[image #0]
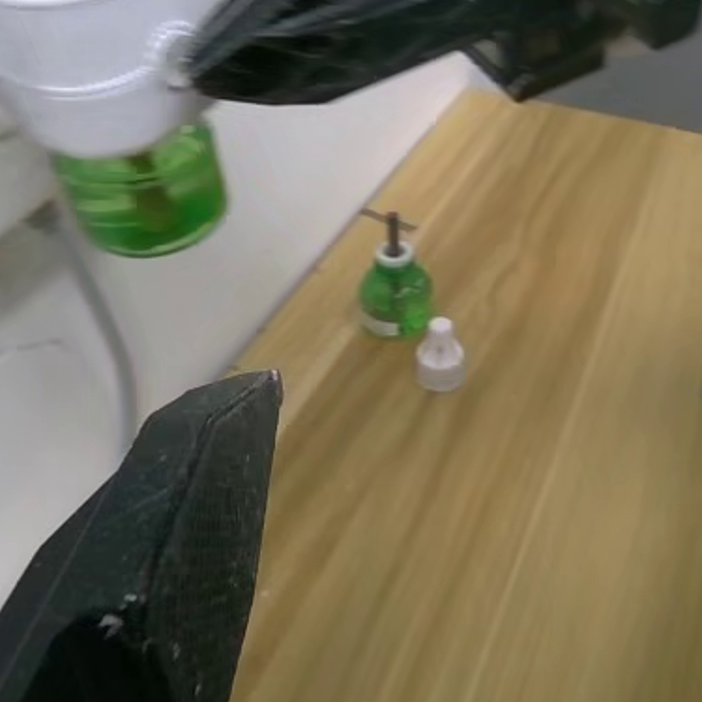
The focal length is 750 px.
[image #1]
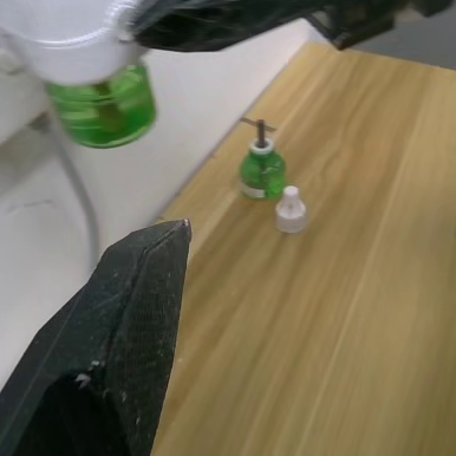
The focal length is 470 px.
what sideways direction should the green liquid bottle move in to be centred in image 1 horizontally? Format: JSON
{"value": "right"}
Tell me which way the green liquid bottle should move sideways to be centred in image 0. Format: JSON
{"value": "right"}
